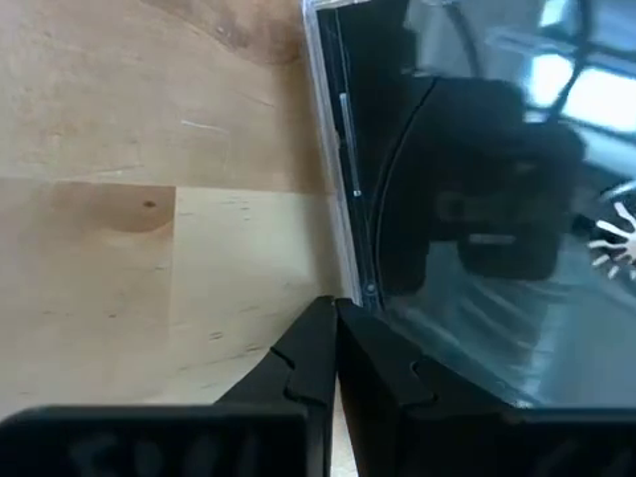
**How far from the camera would you say the point at <551, 210> is? Roughly is fine. Don't use digits.**
one hundred twenty-six millimetres

**Which of these two is further from the camera: the point at <322, 380>, the point at <509, 51>?**
the point at <509, 51>

**how much further back is the point at <423, 138> compared to the point at <301, 325>
Roughly is fine. Don't use digits.**
twenty-three millimetres

**Which is closer: the point at <166, 92>, the point at <374, 207>?**
the point at <166, 92>

**need distance the point at <551, 210> to the point at <166, 92>
Roughly is fine. Don't use digits.**
one hundred eleven millimetres

**Estimate the real-world distance between the point at <509, 51> and the point at <374, 207>. Roughly is fine. Don't use digits.**
fifty-three millimetres

